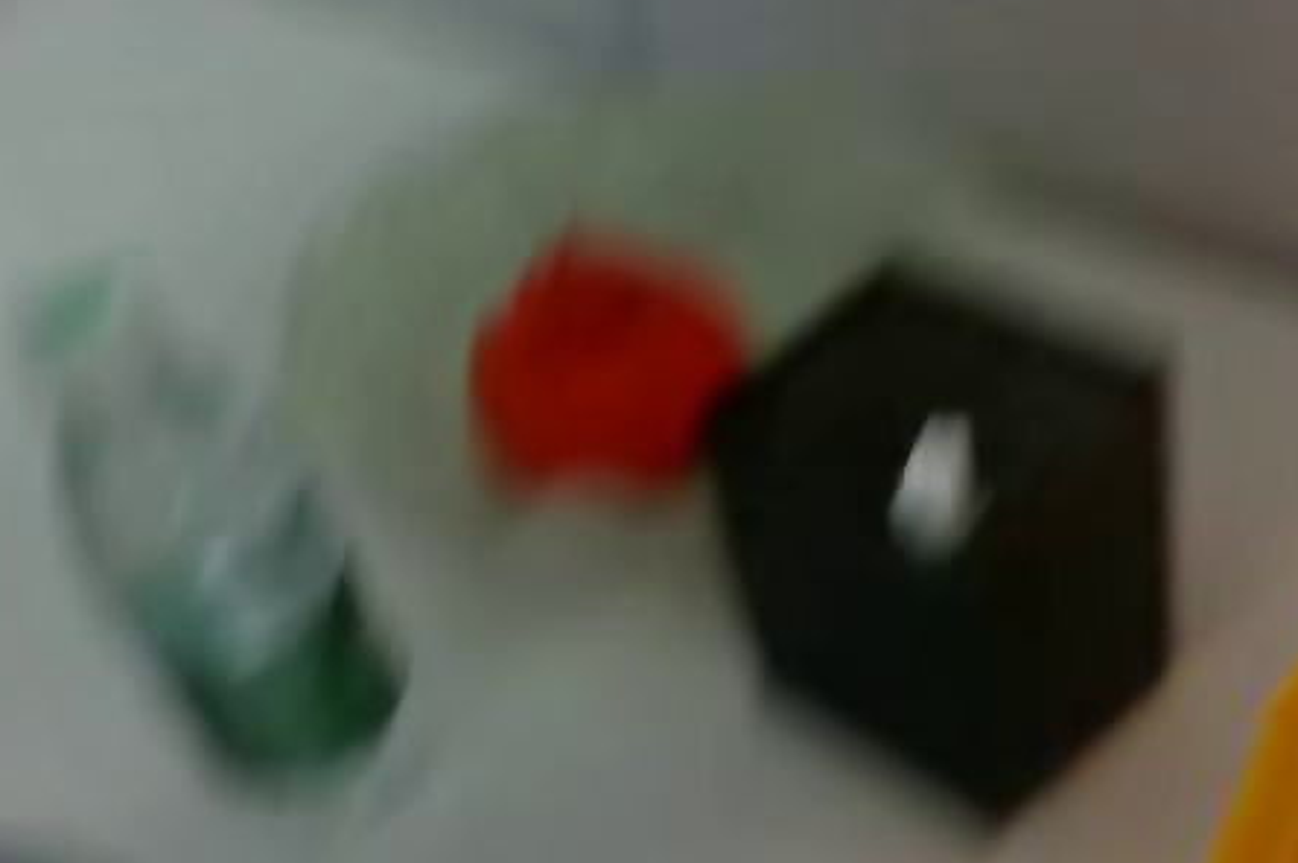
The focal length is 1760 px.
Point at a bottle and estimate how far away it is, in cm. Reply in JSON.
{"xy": [205, 535], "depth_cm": 39.9}
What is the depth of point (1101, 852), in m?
0.411
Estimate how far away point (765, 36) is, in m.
0.627
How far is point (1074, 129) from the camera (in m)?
0.550
